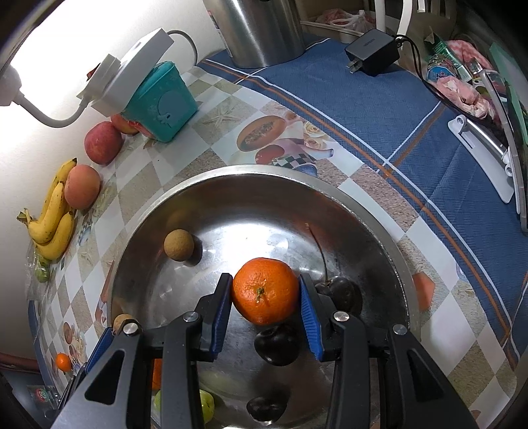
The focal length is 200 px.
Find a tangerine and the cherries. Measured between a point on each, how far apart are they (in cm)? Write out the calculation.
Tangerine: pixel (266, 290), depth ≈ 9.7 cm
Cherries: pixel (340, 291), depth ≈ 10.4 cm
Gap across the image ≈ 4.2 cm
Depth gap = 10.4 - 9.7 = 0.7 cm
Distance = √(gap across the image² + depth gap²) = √(4.2² + 0.7²) = 4.3 cm
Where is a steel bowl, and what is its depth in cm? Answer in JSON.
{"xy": [379, 231], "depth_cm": 9.6}
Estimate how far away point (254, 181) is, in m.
0.13
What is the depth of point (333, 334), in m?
0.07
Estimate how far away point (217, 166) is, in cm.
17.9
